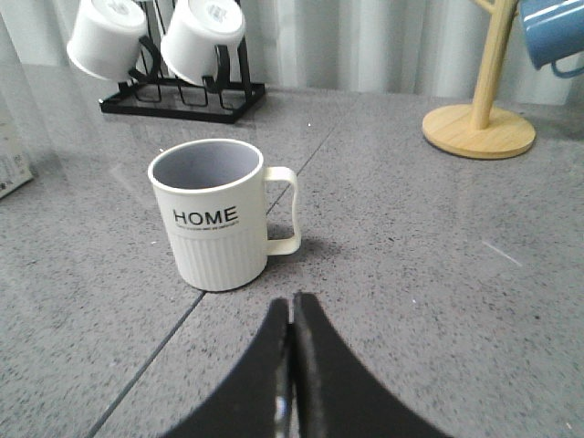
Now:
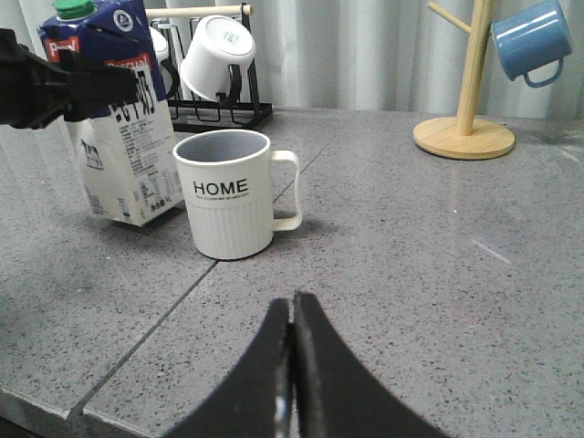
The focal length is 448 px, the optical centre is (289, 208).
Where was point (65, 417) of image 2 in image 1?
out of view
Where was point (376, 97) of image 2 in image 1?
[380, 77]
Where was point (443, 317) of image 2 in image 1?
[464, 374]
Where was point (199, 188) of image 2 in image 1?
[180, 217]
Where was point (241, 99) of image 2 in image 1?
[230, 80]
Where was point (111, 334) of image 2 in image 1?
[82, 392]
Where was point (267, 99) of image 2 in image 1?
[260, 77]
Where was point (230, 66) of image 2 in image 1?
[217, 47]
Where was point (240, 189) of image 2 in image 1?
[228, 218]
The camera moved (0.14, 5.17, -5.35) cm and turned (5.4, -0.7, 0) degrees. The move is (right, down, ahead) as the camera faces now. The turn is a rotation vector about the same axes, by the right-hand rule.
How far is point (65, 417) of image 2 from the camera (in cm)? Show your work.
Match in image 1: out of view, so can't triangulate
Depth by eye ~ 27.1 cm
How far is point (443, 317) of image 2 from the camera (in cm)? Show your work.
Match in image 1: (464, 374)
Lens distortion: small
With the camera's turn undone = (464, 374) rotated by (-5.4, 0.7, 0) degrees = (478, 425)
Disparity in y = 425 - 317 = 108 px
Pixels from centre = 425 - 208 = 217 px
Depth = (focal length * move down - pixels from centre * move ahead) / disparity = (448 * 5.17 - 217 * (-5.35)) / 108 = (2316.16 - (-1160.95)) / 108 = 3477.11 / 108 = 32.2 cm
